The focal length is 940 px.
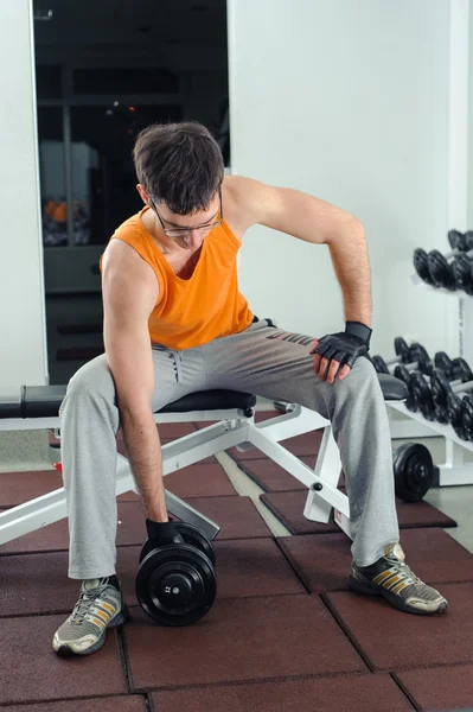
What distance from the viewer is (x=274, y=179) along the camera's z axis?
3.85 meters

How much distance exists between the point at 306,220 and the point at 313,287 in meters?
1.92

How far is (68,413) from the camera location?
71.7 inches

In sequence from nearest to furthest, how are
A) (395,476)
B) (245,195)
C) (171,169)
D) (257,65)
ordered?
(171,169), (245,195), (395,476), (257,65)

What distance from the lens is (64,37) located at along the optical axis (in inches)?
145

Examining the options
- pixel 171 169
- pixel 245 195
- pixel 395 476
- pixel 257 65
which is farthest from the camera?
pixel 257 65

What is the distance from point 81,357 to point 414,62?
1.84 meters

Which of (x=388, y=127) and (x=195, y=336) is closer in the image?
(x=195, y=336)

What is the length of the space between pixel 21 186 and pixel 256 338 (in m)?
1.80

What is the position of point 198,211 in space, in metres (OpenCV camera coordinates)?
(-0.07, -0.26, 1.72)

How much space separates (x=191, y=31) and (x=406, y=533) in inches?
91.1

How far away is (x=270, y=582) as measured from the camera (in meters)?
2.07

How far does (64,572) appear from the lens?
216cm

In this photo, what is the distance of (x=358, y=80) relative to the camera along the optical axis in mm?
3844

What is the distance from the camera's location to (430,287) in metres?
3.22

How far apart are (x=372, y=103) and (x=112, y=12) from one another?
111 cm

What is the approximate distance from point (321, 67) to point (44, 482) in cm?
203

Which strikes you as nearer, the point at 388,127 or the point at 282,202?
the point at 282,202

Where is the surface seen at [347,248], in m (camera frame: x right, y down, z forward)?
(0.25, -0.24, 2.07)

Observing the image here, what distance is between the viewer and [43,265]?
12.3ft

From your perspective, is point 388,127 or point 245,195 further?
point 388,127

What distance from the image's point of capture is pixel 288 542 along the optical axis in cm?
232

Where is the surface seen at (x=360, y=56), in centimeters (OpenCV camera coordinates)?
(51, -122, 383)
